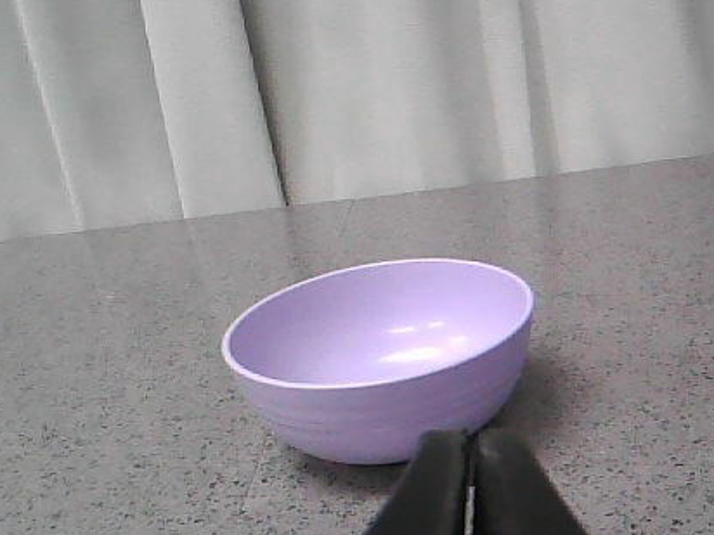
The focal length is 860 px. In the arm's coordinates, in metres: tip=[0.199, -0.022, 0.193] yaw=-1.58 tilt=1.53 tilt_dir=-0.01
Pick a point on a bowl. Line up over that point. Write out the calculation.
Bowl: at (357, 359)
Where the gripper would land: below the picture
Offset right in the picture: about -0.066 m
Offset up in the picture: about 0.273 m
Picture right, in the arm's axes = (cos(yaw), sin(yaw)) = (cos(-1.58), sin(-1.58)) = (-0.009, -1.000)
Picture up, in the arm's axes = (-sin(yaw), cos(yaw)) = (1.000, -0.009)
Move = offset right * picture right + offset up * picture up = -0.066 * (-0.009, -1.000) + 0.273 * (1.000, -0.009) = (0.274, 0.064) m
Goal = tip + move = (0.199, -0.022) + (0.274, 0.064) = (0.473, 0.042) m
Distance to move = sqrt(0.274^2 + 0.064^2) = 0.281 m
Already lined up (within 0.02 m)? 0.281 >= 0.02, so no
